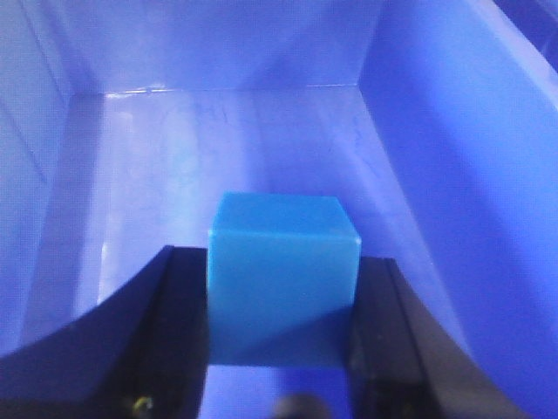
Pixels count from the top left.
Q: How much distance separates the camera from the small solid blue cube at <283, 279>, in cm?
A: 9.6 centimetres
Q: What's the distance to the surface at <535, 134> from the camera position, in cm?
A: 23.4 centimetres
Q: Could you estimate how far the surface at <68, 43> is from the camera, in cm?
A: 40.5 centimetres
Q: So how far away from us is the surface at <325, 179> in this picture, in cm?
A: 41.1 centimetres
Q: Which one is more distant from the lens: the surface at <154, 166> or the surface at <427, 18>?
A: The surface at <154, 166>
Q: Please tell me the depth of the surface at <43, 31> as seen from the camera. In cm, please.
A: 39.0 centimetres
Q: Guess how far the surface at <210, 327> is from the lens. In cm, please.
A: 9.9 centimetres
